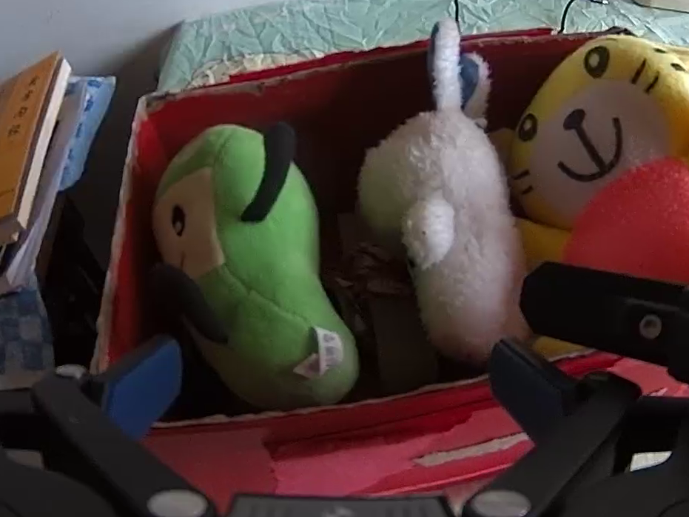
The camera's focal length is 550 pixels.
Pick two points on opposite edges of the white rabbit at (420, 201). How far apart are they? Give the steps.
Physical size ≈ 6.9 cm
Opposite edges: (360, 217), (506, 180)
Size in pixels = √((506 - 360)² + (217 - 180)²) = 151 px
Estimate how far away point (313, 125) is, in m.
0.306
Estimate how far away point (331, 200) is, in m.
0.344
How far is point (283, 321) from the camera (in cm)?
19.3
